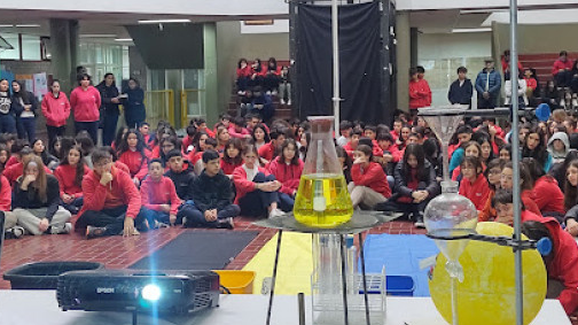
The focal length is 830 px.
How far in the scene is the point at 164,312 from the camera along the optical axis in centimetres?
242

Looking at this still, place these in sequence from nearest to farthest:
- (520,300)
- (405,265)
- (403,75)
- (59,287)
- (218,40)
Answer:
(520,300) < (59,287) < (405,265) < (403,75) < (218,40)

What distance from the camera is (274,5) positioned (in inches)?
608

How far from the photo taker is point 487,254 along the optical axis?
86.7 inches

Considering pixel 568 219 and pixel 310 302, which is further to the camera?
pixel 568 219

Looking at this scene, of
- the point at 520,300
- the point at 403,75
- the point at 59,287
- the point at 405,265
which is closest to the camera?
the point at 520,300

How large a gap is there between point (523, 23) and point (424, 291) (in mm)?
17125

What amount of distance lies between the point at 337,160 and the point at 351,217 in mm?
173

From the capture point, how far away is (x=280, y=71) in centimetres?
1836

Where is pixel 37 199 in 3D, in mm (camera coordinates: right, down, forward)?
(-2604, 378, 8645)

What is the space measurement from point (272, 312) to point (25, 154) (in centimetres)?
699

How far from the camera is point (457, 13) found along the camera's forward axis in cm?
1663

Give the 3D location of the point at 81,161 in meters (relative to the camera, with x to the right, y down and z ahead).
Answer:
(-2.43, -0.02, 9.79)

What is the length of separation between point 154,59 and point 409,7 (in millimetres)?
7219

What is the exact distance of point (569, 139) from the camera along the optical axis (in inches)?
412

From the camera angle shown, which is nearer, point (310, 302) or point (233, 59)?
point (310, 302)

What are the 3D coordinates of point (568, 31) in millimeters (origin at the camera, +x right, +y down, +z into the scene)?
(6991, -3276, 20699)

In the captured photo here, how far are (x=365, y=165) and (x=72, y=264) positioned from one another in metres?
5.84

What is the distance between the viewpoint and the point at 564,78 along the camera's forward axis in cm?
1611

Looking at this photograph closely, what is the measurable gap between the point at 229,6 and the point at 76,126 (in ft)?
11.9

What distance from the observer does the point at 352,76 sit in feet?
43.1

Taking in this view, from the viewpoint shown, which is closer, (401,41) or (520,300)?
(520,300)

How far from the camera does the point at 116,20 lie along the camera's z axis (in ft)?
54.1
